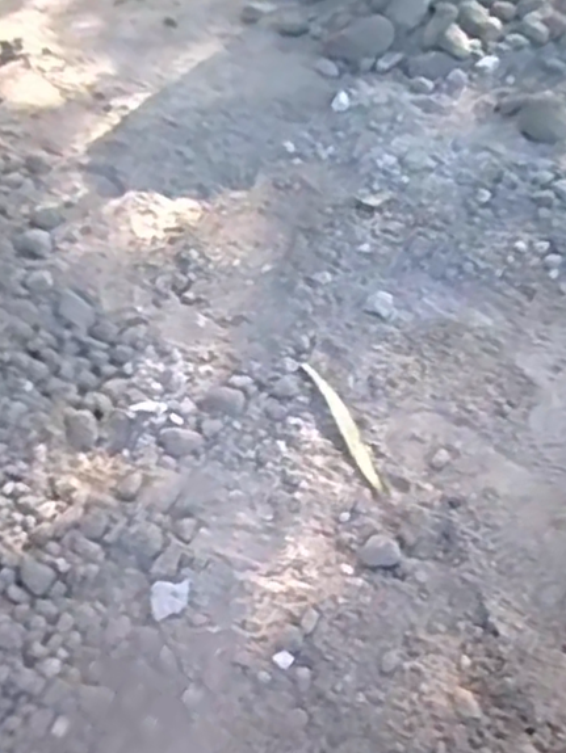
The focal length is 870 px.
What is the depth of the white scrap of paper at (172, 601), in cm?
69.4
